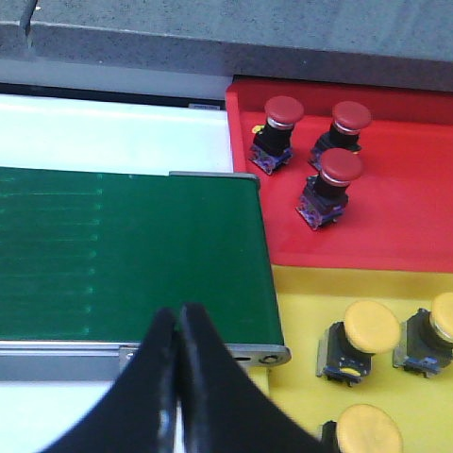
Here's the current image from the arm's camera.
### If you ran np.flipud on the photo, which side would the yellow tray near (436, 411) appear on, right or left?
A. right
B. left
A. right

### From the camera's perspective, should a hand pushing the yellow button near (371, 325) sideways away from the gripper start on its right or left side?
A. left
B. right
A. left

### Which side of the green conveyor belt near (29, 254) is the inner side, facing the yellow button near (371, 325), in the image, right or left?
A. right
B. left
A. right

